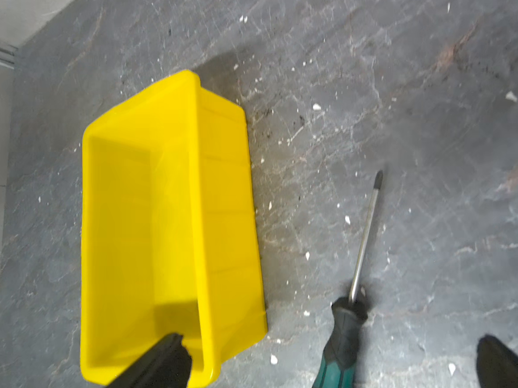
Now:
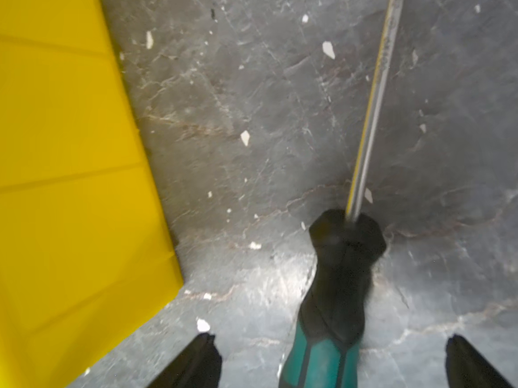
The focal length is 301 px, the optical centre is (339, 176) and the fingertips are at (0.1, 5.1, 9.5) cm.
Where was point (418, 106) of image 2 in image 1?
[386, 249]
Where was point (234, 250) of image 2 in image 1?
[295, 314]
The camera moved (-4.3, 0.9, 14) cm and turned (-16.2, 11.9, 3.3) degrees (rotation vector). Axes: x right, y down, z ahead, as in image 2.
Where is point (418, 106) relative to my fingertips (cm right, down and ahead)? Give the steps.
In image 1: (386, 249)
Lens distortion: small
Without the rotation = (386, 249) rotated by (16.2, -11.9, -3.3) degrees = (324, 161)
Shift in x = 324 - 418 = -94 px
Pixels from centre = 324 - 339 = -15 px
Depth = (focal length * move right - pixels from centre * move ahead) / shift = (301 * (-4.3) - (-15) * 14) / (-94) = (-1294.3 - (-210)) / (-94) = -1084.3 / (-94) = 11.5 cm
Right of the camera: about 3.0 cm
Down from the camera: about -2.5 cm
From the fingertips = (right, down, depth) - fingertips = (3.0, -2.5, 11.5) - (0.1, 5.1, 9.5) = (2.9, -7.6, 2.0) cm
If I closed now, would that point be between the fingertips? no
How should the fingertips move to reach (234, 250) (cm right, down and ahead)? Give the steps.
In image 1: (295, 314)
Lens distortion: small, but non-square pixels can throw off triangulation
Estimated depth: about 14.7 cm
Right of the camera: about -5.1 cm
Down from the camera: about 3.3 cm
From the fingertips = (right, down, depth) - fingertips = (-5.1, 3.3, 14.7) - (0.1, 5.1, 9.5) = (-5.2, -1.8, 5.2) cm
If I closed now, would that point be between the fingertips? no
